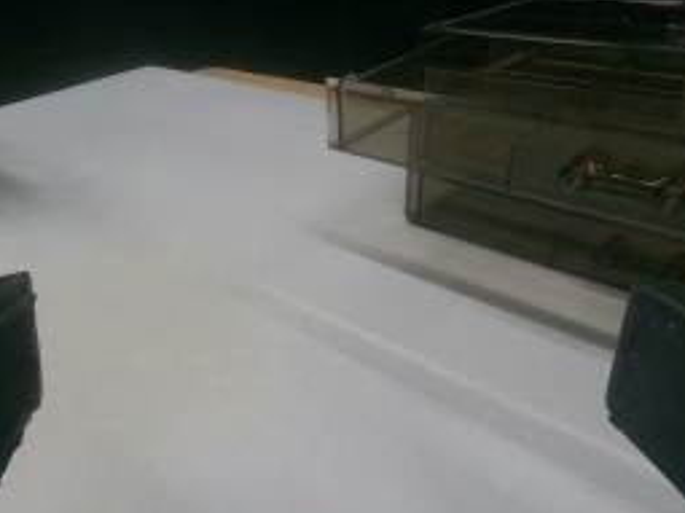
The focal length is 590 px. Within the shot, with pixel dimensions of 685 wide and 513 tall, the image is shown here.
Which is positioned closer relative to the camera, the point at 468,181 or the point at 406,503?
the point at 406,503

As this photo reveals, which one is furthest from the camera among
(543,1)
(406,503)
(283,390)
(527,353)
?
(543,1)

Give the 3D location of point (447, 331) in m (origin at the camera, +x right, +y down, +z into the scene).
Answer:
(0.043, 0.032, 0.254)

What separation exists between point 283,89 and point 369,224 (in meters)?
0.301

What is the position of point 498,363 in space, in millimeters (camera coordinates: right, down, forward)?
(60, 42, 237)

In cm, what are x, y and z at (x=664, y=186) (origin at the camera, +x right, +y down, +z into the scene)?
(9.7, -2.1, 19.2)

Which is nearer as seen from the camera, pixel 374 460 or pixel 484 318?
pixel 374 460

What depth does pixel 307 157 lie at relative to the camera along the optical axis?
16.78 inches

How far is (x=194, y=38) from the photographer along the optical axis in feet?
2.669

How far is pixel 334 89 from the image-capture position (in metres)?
0.245

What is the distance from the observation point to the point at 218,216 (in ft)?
1.128

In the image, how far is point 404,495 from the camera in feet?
0.597

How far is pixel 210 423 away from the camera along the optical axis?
0.204m

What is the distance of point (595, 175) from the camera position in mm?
203

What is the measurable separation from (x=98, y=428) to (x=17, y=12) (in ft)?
1.934

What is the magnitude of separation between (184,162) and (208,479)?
283 mm

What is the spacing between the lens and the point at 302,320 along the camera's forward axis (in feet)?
0.844

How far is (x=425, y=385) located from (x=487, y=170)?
8.3cm

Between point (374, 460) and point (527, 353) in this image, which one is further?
point (527, 353)

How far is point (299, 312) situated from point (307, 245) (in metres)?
0.061

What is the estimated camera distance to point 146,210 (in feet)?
1.148

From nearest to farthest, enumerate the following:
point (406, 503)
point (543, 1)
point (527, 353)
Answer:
point (406, 503)
point (527, 353)
point (543, 1)

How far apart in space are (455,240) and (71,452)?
215 mm
